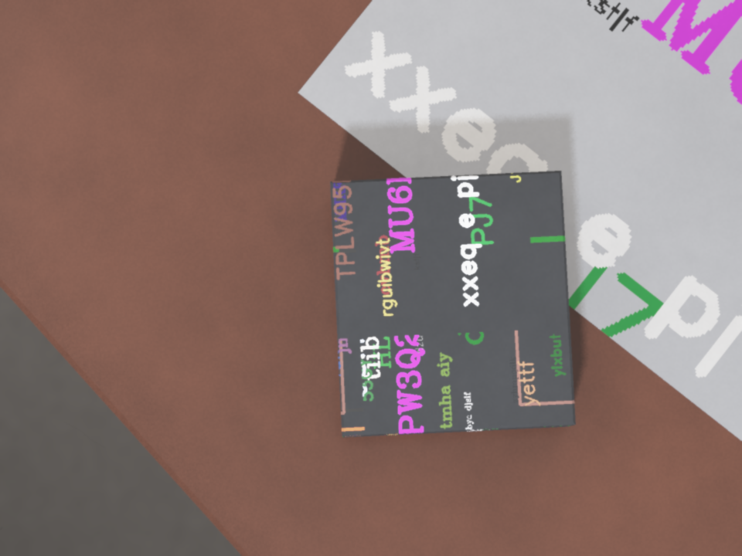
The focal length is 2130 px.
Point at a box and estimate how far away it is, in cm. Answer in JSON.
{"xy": [452, 303], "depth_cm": 67.0}
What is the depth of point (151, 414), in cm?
69.7
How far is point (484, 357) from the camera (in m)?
0.669
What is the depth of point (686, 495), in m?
0.695
